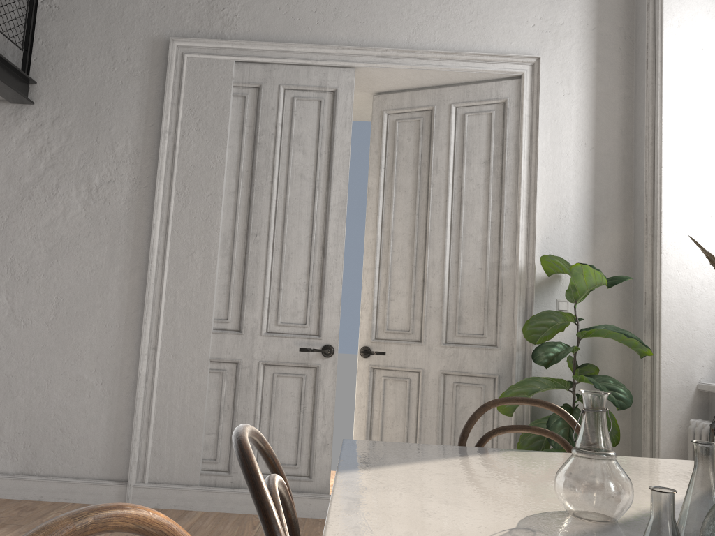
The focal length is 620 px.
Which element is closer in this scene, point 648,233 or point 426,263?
point 648,233

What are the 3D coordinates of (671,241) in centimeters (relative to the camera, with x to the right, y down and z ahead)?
(177, -18, 348)

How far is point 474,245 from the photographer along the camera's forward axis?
3999 millimetres

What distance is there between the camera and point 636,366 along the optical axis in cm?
371

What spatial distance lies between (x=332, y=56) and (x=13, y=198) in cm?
222

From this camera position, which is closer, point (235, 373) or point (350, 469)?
point (350, 469)

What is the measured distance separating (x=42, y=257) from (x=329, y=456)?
7.12ft

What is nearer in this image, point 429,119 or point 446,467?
point 446,467

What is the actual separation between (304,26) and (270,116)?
64cm

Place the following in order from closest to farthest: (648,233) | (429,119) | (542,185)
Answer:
(648,233) < (542,185) < (429,119)

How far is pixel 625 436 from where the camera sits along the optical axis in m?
3.73

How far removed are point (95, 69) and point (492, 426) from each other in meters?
3.40

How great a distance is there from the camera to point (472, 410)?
12.7ft

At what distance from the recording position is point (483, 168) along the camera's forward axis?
159 inches

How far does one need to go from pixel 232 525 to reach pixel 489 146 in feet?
9.13

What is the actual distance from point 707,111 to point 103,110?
12.0 ft

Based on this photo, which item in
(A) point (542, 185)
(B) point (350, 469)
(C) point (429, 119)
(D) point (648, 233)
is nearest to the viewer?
(B) point (350, 469)

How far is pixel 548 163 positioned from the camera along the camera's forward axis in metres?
3.91

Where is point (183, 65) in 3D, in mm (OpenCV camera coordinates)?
(-1118, -1337, 3991)

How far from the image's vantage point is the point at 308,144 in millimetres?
3984

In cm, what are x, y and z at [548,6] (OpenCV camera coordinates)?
(124, -173, 402)

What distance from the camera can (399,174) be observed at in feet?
14.0

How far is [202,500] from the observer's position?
12.1 feet
